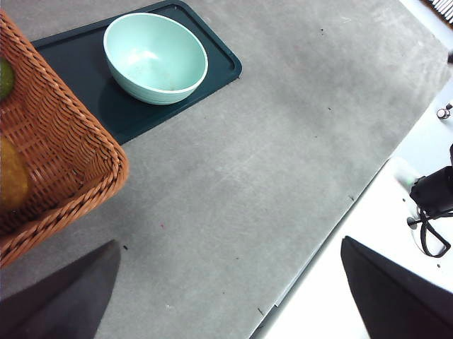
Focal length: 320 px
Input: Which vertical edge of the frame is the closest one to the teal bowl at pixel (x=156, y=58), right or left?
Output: Left
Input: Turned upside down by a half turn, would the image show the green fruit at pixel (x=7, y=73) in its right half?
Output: Yes
